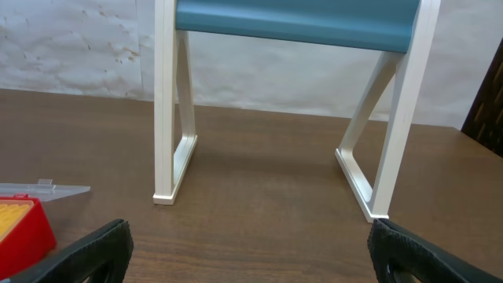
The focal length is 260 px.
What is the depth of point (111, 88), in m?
0.606
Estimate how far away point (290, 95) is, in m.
0.621
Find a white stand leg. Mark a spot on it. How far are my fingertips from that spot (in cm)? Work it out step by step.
Where the fingertips would meet: at (250, 222), depth ≈ 9.9 cm
White stand leg: at (171, 162), depth ≈ 32.3 cm
Forward = object depth − fingertip depth = 32.3 − 9.9 = 22.4 cm
Right of the fingertips ≈ -9.8 cm
Down from the fingertips ≈ -0.7 cm
Distance = √(forward² + right² + down²) = √(22.4² + (-9.8)² + (-0.7)²) = 24.5 cm
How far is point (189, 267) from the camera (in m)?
0.264
